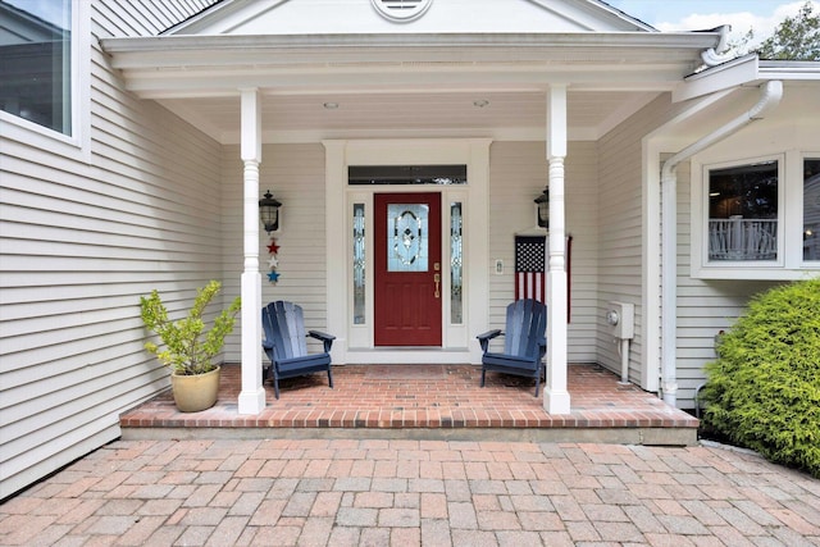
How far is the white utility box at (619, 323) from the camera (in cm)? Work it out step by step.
Edges: (620, 302), (620, 339)
Physical size ≈ 34.5 cm
Size in pixels = 339 - 302 = 37 px
Focal length ≈ 400 px
Depth = focal length × physical size / size in pixels = 400 × 34.5 / 37 = 373.0 cm
